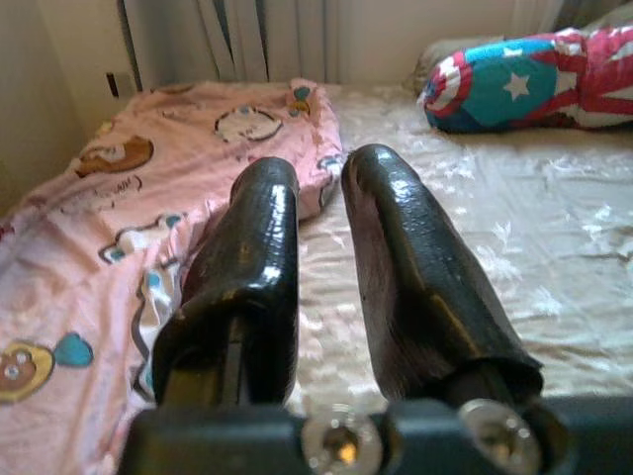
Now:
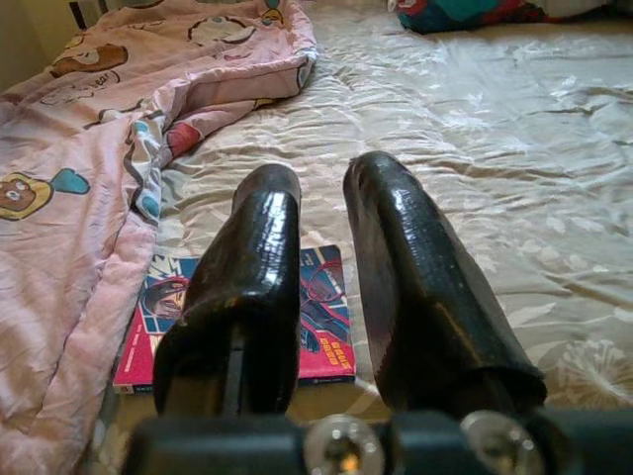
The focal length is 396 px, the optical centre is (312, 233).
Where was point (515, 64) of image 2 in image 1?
[546, 185]
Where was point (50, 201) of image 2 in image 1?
[50, 377]
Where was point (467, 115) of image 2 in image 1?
[495, 255]
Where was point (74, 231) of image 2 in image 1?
[70, 421]
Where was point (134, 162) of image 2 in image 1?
[141, 326]
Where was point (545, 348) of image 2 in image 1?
out of view
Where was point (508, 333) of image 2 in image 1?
on the gripper
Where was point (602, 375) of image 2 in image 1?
out of view
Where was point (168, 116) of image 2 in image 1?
[183, 256]
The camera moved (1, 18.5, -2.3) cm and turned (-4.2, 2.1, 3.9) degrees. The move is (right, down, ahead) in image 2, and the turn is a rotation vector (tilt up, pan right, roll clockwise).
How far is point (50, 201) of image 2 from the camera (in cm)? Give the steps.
Match in image 1: (50, 377)
Lens distortion: small
Without the rotation = (50, 377) rotated by (4.2, -2.1, -3.9) degrees = (45, 366)
Disparity in y = 366 - 201 = 165 px
Pixels from centre = 366 - 233 = 133 px
Depth = (focal length * move down - pixels from centre * move ahead) / disparity = (396 * 18.5 - 133 * (-2.3)) / 165 = (7326 - (-305.9)) / 165 = 7631.9 / 165 = 46.3 cm
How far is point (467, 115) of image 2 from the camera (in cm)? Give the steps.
Match in image 1: (495, 255)
Lens distortion: small
Without the rotation = (495, 255) rotated by (4.2, -2.1, -3.9) degrees = (478, 214)
Disparity in y = 214 - 115 = 99 px
Pixels from centre = 214 - 233 = -19 px
Depth = (focal length * move down - pixels from centre * move ahead) / disparity = (396 * 18.5 - (-19) * (-2.3)) / 99 = (7326 - 43.7) / 99 = 7282.3 / 99 = 73.6 cm
